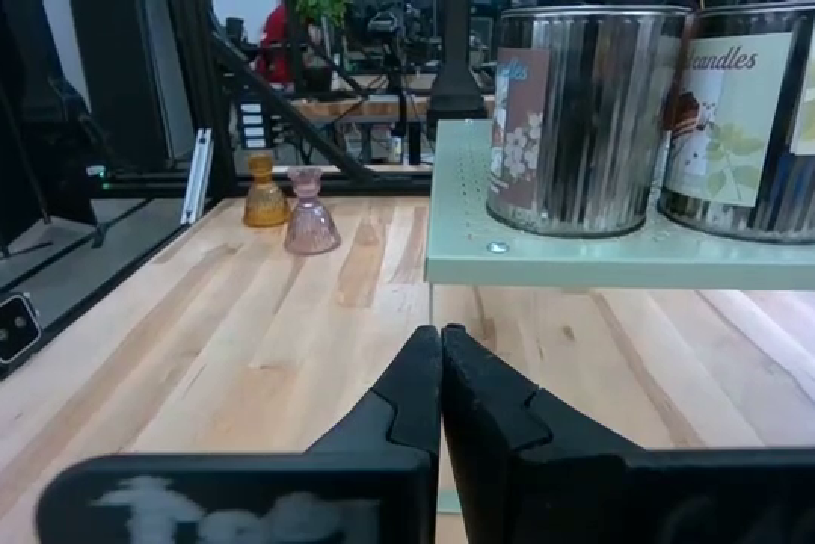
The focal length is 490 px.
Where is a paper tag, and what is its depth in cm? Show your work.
Location: (728, 98)
Endpoints: (705, 200), (742, 36)
Size in pixels = √((742 - 705)² + (200 - 36)²) = 168 px
True size ≈ 6.4 cm
Depth = focal length · true size / size in pixels = 490 · 6.4 / 168 = 18.7 cm
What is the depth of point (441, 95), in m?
0.686
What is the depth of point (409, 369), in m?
0.082
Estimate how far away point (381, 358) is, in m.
0.391
